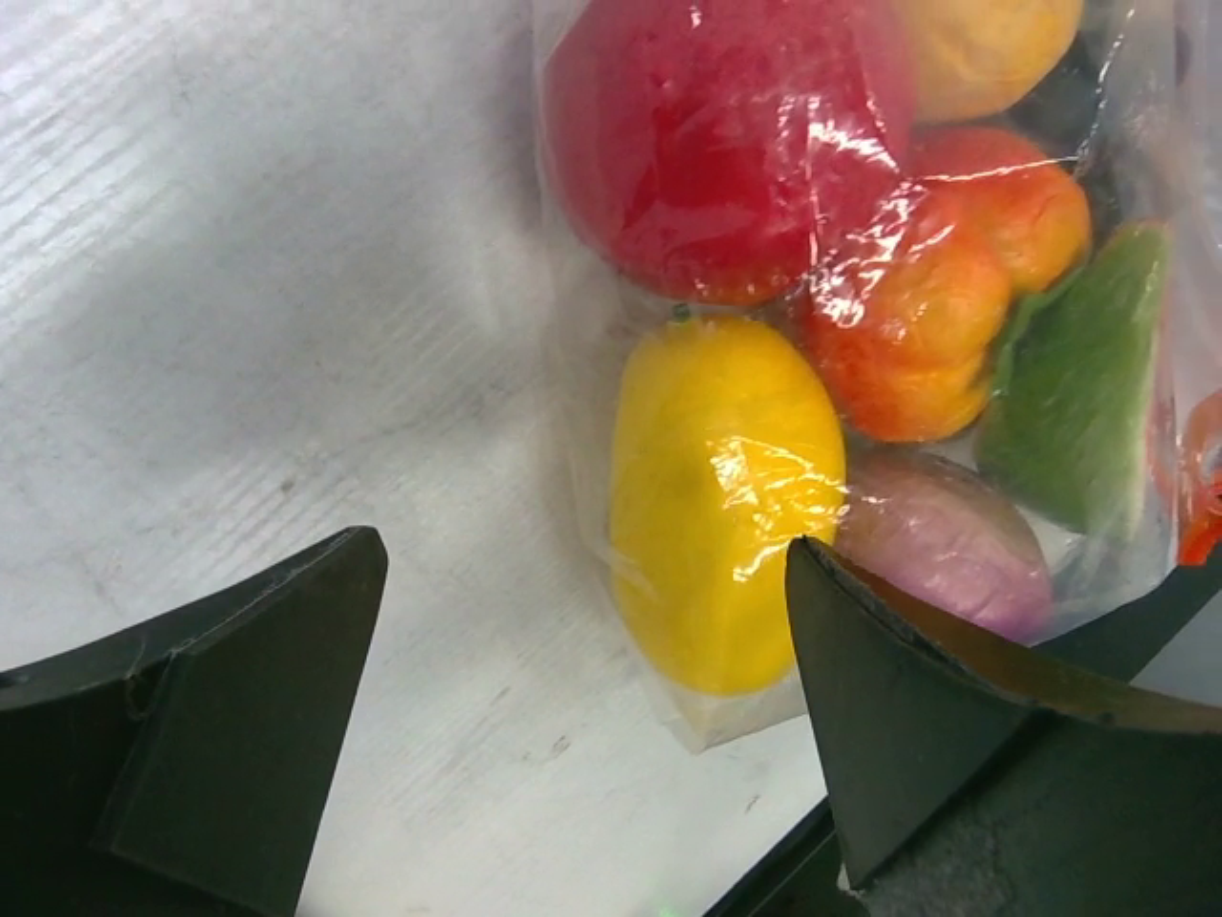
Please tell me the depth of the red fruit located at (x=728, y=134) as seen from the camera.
13.9 cm.
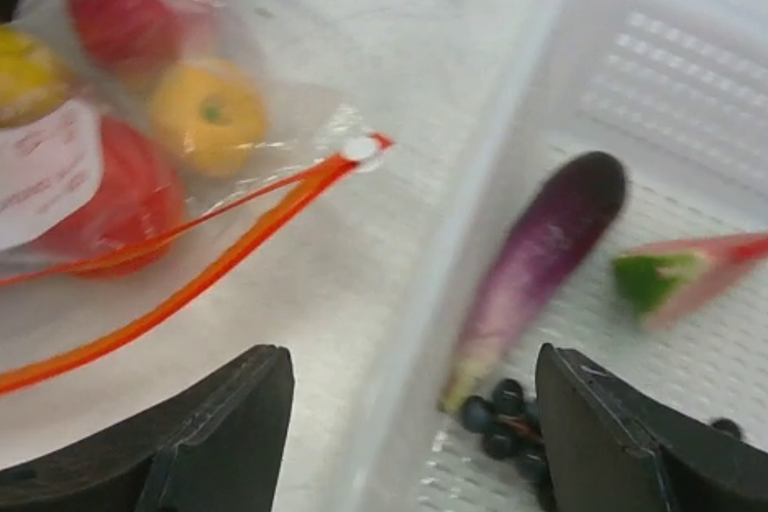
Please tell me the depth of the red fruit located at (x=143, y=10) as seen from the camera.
32.0 cm.
